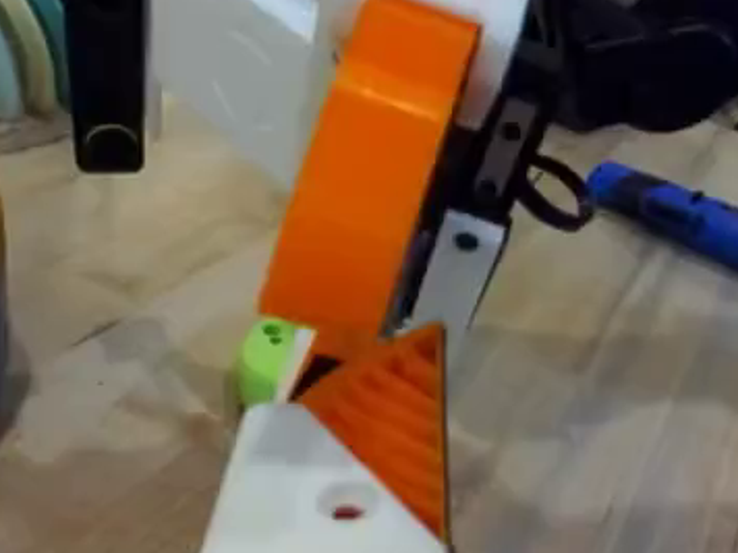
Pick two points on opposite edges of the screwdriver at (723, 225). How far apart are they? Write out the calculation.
Actual size: about 4.5 cm
Opposite edges: (711, 259), (732, 205)
Size in the image = sqrt((732 - 711)^2 + (259 - 205)^2) = 58 px
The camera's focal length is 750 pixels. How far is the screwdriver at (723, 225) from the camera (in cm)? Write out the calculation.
Depth = focal length * actual size / size in the image = 750 * 4.5 / 58 = 58.2 cm
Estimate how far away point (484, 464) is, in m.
0.382
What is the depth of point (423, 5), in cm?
12.0
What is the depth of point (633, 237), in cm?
62.3
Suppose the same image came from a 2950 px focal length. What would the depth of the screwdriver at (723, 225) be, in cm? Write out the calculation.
Depth = focal length * actual size / size in the image = 2950 * 4.5 / 58 = 228.9 cm
